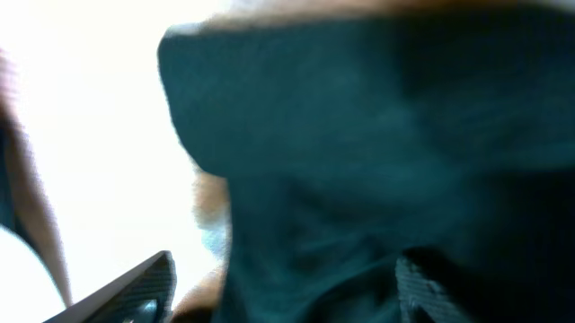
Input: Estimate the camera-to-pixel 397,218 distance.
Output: 9.1 cm.
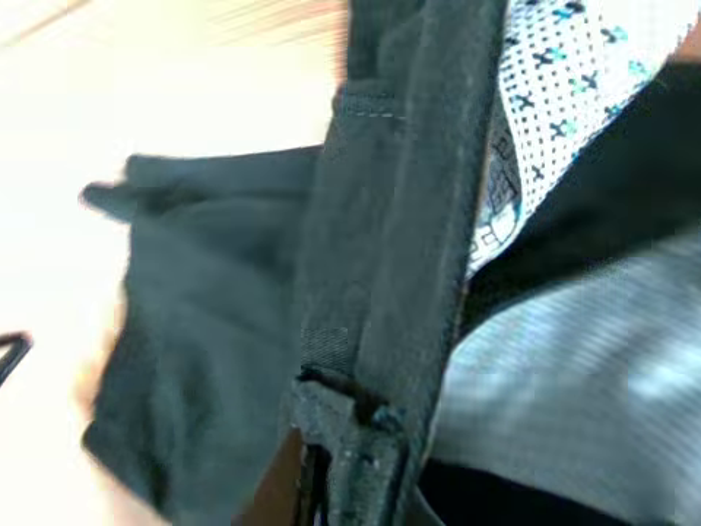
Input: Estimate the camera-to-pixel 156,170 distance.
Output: 40.1 cm.
